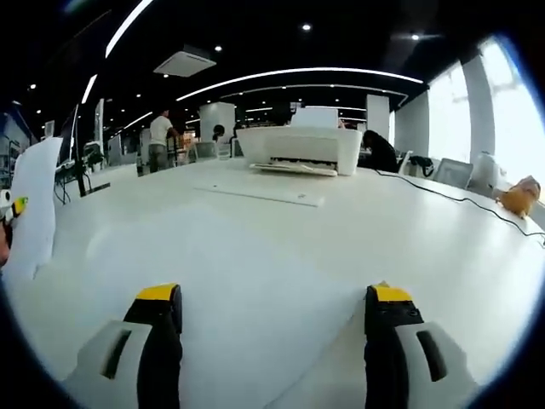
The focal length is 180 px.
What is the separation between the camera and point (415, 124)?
3.243 meters

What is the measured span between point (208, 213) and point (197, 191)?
0.148 meters

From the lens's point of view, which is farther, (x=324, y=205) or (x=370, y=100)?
(x=370, y=100)

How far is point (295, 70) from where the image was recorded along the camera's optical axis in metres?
3.077

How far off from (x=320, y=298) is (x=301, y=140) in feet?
1.718

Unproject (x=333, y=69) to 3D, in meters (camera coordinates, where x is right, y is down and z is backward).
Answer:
(1.276, -2.913, -2.807)

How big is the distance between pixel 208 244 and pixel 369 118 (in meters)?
5.534

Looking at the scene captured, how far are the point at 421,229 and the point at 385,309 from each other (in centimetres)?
20.7

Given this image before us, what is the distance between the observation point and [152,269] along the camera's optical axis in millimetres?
129

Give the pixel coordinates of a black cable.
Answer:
(466, 198)

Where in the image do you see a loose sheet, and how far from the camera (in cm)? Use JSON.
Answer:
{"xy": [230, 290], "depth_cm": 11.9}

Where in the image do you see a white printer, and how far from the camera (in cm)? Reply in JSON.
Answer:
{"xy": [298, 149], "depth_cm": 58.1}

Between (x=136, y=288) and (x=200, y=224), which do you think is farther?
(x=200, y=224)

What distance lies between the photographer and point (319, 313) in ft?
0.320

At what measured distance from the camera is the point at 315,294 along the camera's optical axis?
11.5 centimetres

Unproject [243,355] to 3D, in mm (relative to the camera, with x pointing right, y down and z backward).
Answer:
(-15, 79, -70)

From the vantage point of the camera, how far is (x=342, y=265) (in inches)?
5.66

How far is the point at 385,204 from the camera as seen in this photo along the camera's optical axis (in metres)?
0.294

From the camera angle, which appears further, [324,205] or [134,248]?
[324,205]

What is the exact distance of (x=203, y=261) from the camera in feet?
0.491
